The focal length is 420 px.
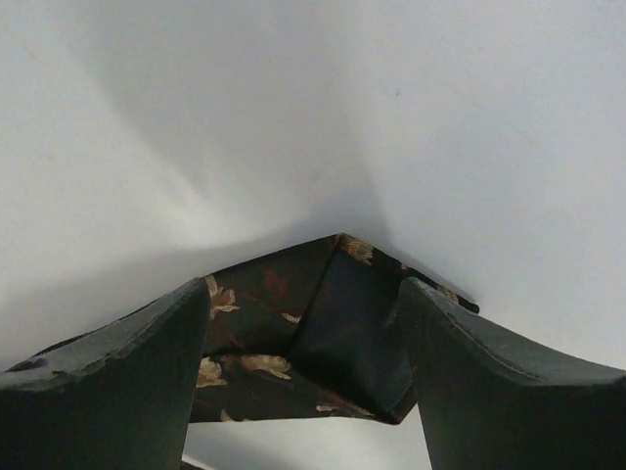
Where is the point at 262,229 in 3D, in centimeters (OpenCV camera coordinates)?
(-2.0, -0.2, 16.9)

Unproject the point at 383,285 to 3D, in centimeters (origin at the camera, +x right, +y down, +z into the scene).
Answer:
(2.6, 1.8, 15.5)

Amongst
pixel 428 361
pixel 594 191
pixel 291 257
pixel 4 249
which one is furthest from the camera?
pixel 4 249

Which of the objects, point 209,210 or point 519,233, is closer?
point 519,233

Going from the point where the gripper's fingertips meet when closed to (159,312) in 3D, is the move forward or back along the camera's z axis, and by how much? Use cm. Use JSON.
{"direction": "back", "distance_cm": 4.2}

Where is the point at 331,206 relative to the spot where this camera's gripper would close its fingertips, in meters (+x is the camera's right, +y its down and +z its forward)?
(0.011, -0.029, 0.009)

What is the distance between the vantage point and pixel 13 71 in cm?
18.1

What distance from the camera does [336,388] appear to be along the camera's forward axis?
0.169 m

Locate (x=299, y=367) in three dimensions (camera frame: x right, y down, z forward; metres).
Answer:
(-0.005, 0.054, 0.170)

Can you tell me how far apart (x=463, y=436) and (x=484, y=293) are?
0.073 m

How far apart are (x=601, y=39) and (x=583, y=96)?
0.016 meters

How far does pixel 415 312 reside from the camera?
128 mm

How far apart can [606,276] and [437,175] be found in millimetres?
64

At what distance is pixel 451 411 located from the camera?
96 mm

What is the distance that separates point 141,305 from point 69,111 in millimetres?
92

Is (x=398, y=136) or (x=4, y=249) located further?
(x=4, y=249)

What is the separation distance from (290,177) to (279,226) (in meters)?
0.020

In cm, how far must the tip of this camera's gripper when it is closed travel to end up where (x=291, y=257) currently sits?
1.6

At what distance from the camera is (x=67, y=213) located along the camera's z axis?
195mm

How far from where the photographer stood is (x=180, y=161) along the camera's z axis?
0.170 meters

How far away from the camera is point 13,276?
21.8cm

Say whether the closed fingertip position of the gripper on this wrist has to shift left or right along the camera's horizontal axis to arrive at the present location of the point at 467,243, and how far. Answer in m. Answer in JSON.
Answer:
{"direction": "right", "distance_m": 0.058}

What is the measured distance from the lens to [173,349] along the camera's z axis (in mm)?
109

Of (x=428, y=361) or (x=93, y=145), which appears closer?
(x=428, y=361)

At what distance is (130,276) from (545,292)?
173mm

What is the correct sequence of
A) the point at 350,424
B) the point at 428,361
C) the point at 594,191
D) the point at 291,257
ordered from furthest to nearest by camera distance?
the point at 350,424 → the point at 291,257 → the point at 594,191 → the point at 428,361

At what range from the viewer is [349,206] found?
15.6 centimetres
